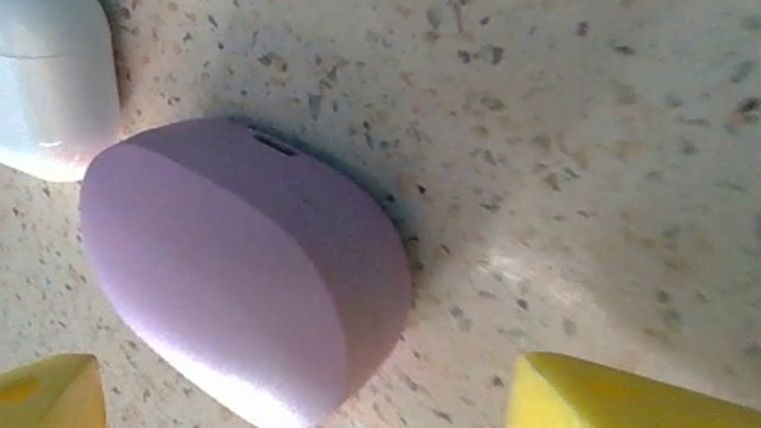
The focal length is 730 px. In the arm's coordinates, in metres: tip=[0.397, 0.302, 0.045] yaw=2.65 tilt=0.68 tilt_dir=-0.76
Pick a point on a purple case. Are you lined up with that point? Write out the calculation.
Purple case: pixel (246, 291)
Spot straight below the gripper: (355, 350)
Error right in the picture ≈ -0.017 m
Error up in the picture ≈ 0.004 m
Picture right, in the arm's axes = (cos(yaw), sin(yaw)) = (cos(2.65), sin(2.65)) = (-0.882, 0.472)
Picture up, in the arm's axes = (-sin(yaw), cos(yaw)) = (-0.472, -0.882)
Move = error right × picture right + error up × picture up = -0.017 × (-0.882, 0.472) + 0.004 × (-0.472, -0.882) = (0.013, -0.012) m
Goal = tip + move = (0.397, 0.302) + (0.013, -0.012) = (0.410, 0.290) m
Length of the move = √(0.013² + (-0.012)²) = 0.018 m
Lined up (within 0.02 m)? 0.018 < 0.02, so yes
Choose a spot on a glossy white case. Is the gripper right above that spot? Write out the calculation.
Glossy white case: pixel (15, 66)
Spot straight below the gripper: (355, 350)
Error right in the picture ≈ -0.077 m
Error up in the picture ≈ 0.030 m
Picture right, in the arm's axes = (cos(yaw), sin(yaw)) = (cos(2.65), sin(2.65)) = (-0.882, 0.472)
Picture up, in the arm's axes = (-sin(yaw), cos(yaw)) = (-0.472, -0.882)
Move = error right × picture right + error up × picture up = -0.077 × (-0.882, 0.472) + 0.030 × (-0.472, -0.882) = (0.054, -0.063) m
Goal = tip + move = (0.397, 0.302) + (0.054, -0.063) = (0.451, 0.239) m
Length of the move = √(0.054² + (-0.063)²) = 0.083 m
Lined up (within 0.02 m)? 0.083 ≥ 0.02, so no
